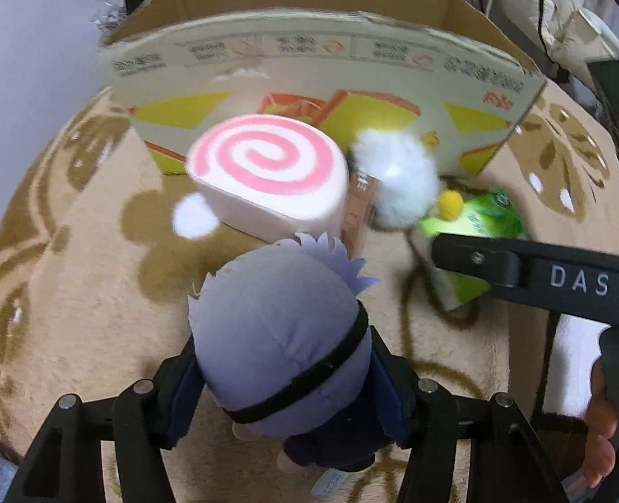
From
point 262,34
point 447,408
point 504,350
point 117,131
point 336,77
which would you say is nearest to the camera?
point 447,408

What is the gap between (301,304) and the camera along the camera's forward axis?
0.079m

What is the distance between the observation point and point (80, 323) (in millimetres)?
126

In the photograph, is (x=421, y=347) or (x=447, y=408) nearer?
(x=447, y=408)

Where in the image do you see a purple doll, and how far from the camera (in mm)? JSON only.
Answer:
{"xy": [280, 340], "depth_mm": 75}

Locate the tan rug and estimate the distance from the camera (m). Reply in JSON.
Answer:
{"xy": [86, 308], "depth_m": 0.130}

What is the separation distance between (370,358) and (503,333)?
118 millimetres

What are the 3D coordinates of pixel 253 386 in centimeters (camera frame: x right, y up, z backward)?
(-1.6, -4.0, -7.5)

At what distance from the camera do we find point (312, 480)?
0.109 m

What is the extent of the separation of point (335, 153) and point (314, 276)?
0.062m

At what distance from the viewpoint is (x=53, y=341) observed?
0.117 m

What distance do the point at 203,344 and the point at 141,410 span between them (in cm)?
3.1

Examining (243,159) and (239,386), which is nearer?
(239,386)

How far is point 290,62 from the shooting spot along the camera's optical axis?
0.344 feet

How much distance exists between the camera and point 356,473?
111 mm

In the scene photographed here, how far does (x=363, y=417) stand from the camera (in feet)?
0.281

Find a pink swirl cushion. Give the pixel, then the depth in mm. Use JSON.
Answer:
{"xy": [267, 177], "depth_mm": 114}

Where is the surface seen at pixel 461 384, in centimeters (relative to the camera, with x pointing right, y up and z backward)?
(9.0, -7.5, -13.1)

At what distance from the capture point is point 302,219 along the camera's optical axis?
4.33 inches

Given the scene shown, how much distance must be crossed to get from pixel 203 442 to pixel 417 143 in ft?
0.667
